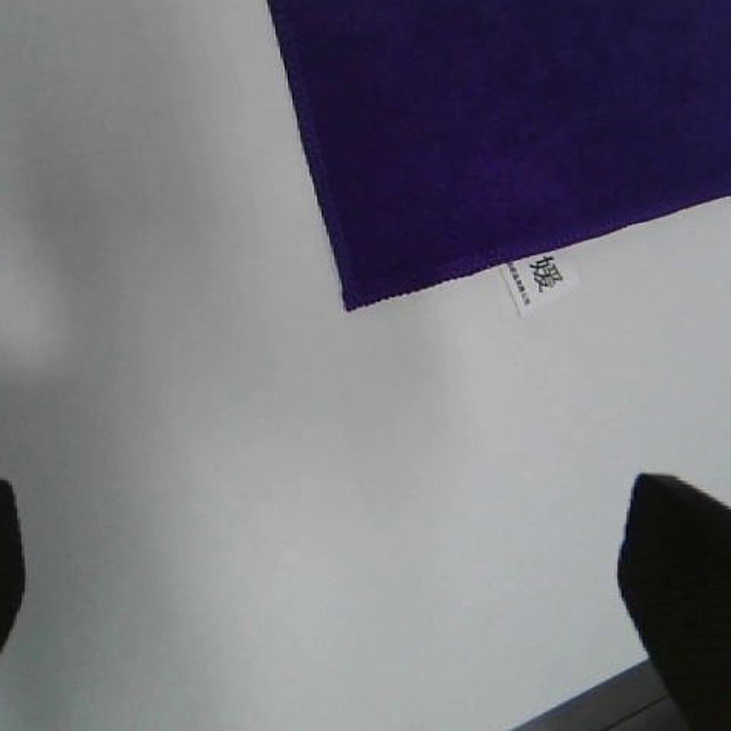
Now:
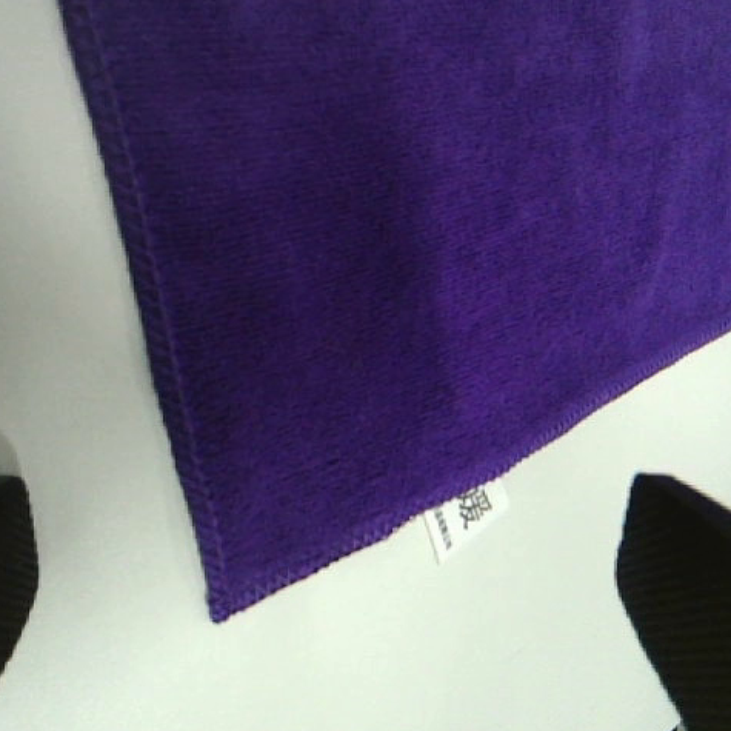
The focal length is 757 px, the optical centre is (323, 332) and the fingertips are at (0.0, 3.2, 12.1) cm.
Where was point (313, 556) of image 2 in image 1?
[414, 278]
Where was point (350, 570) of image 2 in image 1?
[446, 299]
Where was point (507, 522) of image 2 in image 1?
[575, 294]
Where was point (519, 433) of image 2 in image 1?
[577, 219]
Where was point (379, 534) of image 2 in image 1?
[463, 272]
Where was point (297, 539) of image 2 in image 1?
[402, 264]
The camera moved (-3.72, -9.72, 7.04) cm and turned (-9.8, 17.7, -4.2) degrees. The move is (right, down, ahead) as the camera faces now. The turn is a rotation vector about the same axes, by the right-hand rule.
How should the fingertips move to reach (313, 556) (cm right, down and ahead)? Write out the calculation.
In image 1: (414, 278)
Lens distortion: small
With the camera's turn undone = (414, 278) rotated by (9.8, -17.7, 4.2) degrees = (186, 141)
Parallax in y = 141 − 556 = -415 px
Pixels from centre = 141 − 332 = -191 px
Depth = (focal length × move down − pixels from centre × move ahead) / parallax = (757 × (-9.72) − (-191) × 7.04) / (-415) = (-7358.04 − (-1344.64)) / (-415) = -6013.4 / (-415) = 14.5 cm
Right of the camera = (x − centre x) × depth / focal length = (313 − 323) × 14.5 / 757 = -0.2 cm
Down from the camera = (y − centre y) × depth / focal length = (556 − 332) × 14.5 / 757 = 4.3 cm
Offset = (right, down, depth) − fingertips = (-0.2, 4.3, 14.5) − (0.0, 3.2, 12.1) = (-0.2, 1.1, 2.4) cm
Between the fingers? no
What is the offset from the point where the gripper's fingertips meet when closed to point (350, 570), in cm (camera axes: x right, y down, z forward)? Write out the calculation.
In image 1: (446, 299)
Lens distortion: small
With the camera's turn undone = (446, 299) rotated by (9.8, -17.7, 4.2) degrees = (217, 167)
Parallax in y = 167 − 570 = -403 px
Pixels from centre = 167 − 332 = -165 px
Depth = (focal length × move down − pixels from centre × move ahead) / parallax = (757 × (-9.72) − (-165) × 7.04) / (-403) = (-7358.04 − (-1161.6)) / (-403) = -6196.44 / (-403) = 15.4 cm
Right of the camera = (x − centre x) × depth / focal length = (350 − 323) × 15.4 / 757 = 0.5 cm
Down from the camera = (y − centre y) × depth / focal length = (570 − 332) × 15.4 / 757 = 4.8 cm
Offset = (right, down, depth) − fingertips = (0.5, 4.8, 15.4) − (0.0, 3.2, 12.1) = (0.5, 1.6, 3.3) cm
Between the fingers? no
